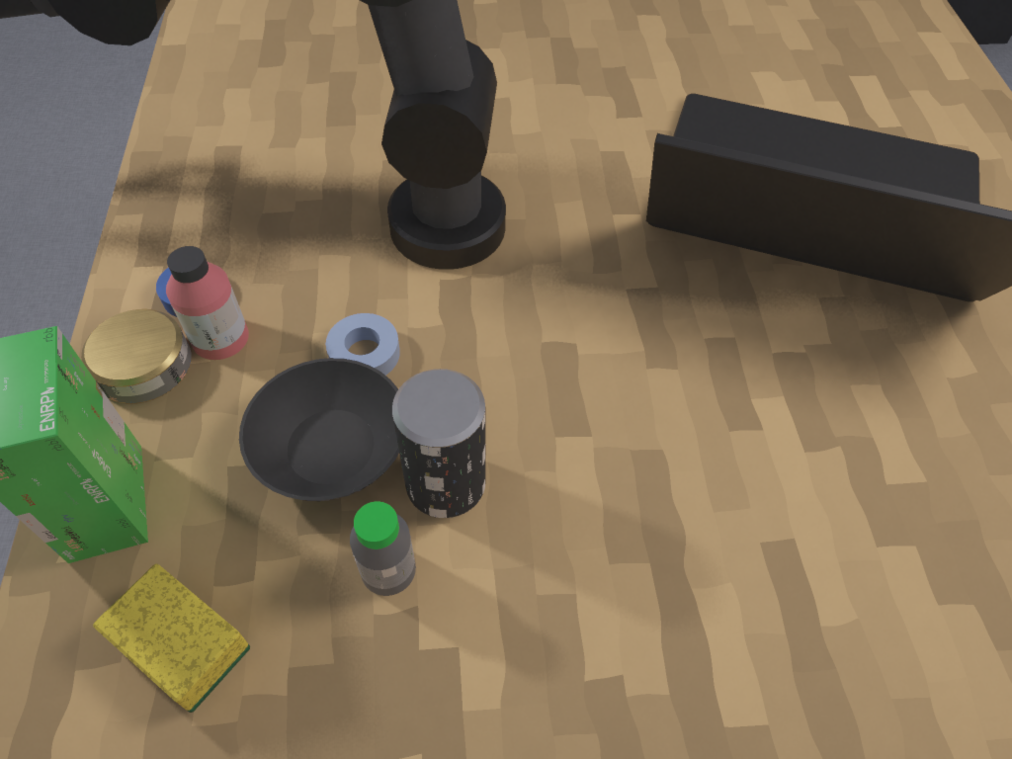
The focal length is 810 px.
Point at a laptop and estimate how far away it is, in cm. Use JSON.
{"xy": [830, 202], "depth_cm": 65.6}
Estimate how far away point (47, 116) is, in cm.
227.8
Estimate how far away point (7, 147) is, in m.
2.198
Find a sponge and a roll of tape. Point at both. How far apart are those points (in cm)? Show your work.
Sponge: at (173, 637), depth ≈ 55.9 cm
Roll of tape: at (365, 331), depth ≈ 74.4 cm
Difference across the image ≈ 24.5 cm
Depth difference = 74.4 − 55.9 = 18.5 cm
Total distance = √(difference across the image² + depth difference²) = √(24.5² + 18.5²) = 30.7 cm
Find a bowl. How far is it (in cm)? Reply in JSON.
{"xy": [320, 430], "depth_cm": 69.2}
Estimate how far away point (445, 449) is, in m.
0.558
